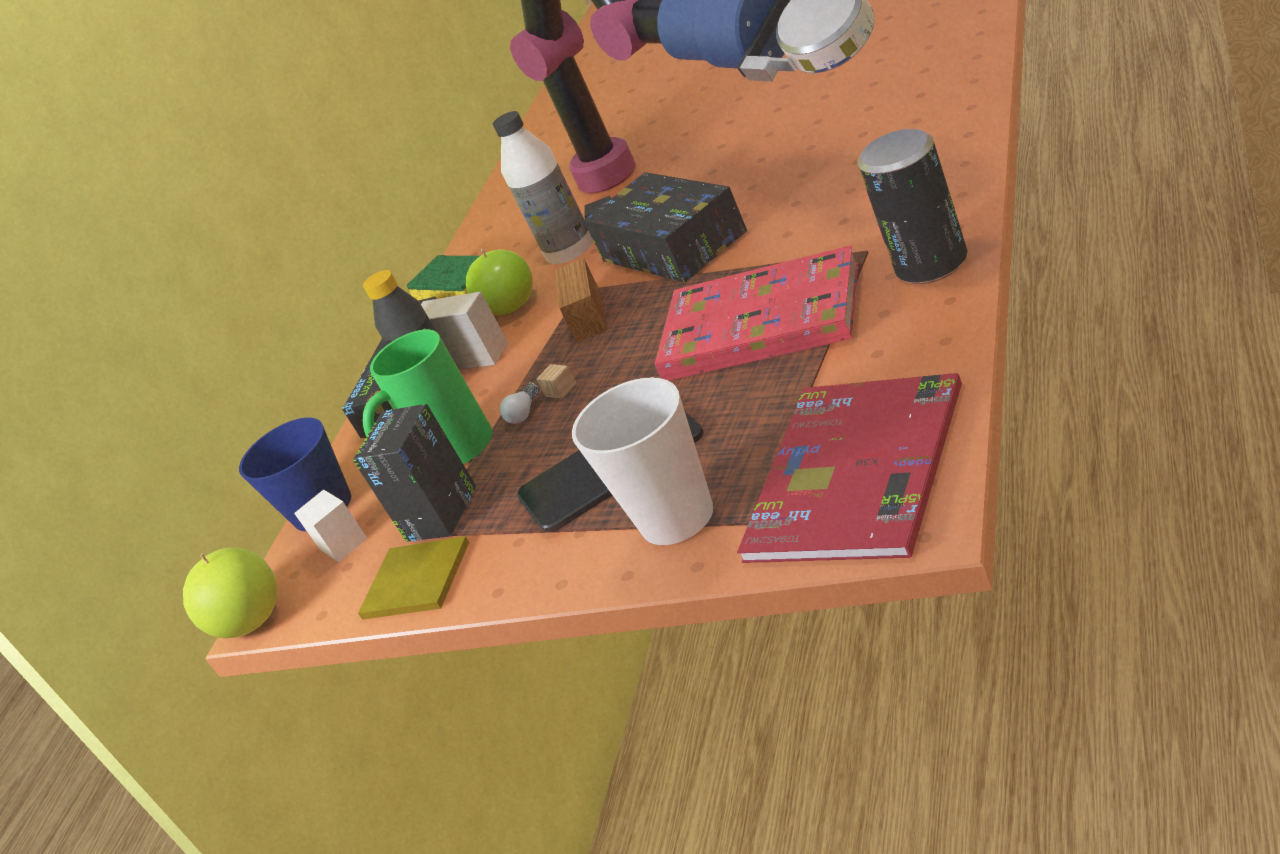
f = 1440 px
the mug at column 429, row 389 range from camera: 128 cm.
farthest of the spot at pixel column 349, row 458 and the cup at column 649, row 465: The spot at pixel column 349, row 458.
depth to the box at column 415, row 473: 120 cm.
